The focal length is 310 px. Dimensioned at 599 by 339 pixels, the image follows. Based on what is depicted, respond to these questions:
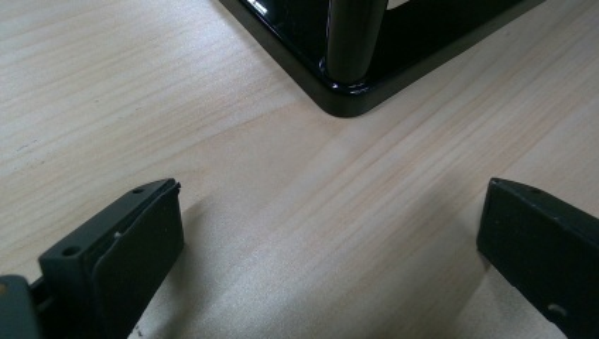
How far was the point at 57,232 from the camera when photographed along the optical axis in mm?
99

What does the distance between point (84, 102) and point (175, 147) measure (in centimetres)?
4.6

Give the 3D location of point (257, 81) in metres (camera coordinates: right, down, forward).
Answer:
(-0.017, -0.037, 0.127)

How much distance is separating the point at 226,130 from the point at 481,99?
10.2 cm

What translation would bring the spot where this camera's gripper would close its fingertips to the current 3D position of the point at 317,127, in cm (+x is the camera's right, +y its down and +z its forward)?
(-0.3, -2.3, 0.3)

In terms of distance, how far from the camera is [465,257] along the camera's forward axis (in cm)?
9.6

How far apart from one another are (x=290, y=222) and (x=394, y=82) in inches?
2.56

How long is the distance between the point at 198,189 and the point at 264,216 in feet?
0.083

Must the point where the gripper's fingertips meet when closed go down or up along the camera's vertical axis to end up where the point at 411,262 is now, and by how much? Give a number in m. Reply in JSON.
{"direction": "down", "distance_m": 0.021}

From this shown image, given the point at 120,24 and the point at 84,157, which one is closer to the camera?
the point at 84,157

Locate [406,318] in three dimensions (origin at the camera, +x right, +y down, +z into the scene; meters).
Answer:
(0.031, 0.043, 0.088)

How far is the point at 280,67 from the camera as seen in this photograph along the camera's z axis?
0.130 m

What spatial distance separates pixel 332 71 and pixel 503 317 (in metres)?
0.093

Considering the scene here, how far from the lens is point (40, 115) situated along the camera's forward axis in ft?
0.389

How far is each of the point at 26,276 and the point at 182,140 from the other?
0.206 ft

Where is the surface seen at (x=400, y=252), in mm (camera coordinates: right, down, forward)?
(32, 26, 96)

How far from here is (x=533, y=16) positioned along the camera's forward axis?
145 mm

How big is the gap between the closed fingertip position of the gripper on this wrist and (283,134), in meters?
0.026

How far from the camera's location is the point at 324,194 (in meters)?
0.105

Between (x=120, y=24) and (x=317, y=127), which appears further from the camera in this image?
(x=120, y=24)

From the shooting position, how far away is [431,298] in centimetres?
9.0

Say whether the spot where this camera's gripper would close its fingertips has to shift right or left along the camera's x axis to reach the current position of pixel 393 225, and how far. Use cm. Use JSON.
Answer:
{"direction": "right", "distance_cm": 2.1}

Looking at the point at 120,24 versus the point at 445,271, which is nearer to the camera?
the point at 445,271

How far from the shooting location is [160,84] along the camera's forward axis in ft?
0.413

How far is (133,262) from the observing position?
6.2 cm

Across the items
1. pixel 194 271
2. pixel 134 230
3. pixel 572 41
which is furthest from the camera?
pixel 572 41

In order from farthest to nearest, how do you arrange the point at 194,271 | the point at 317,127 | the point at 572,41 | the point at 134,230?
the point at 572,41 > the point at 317,127 > the point at 194,271 > the point at 134,230
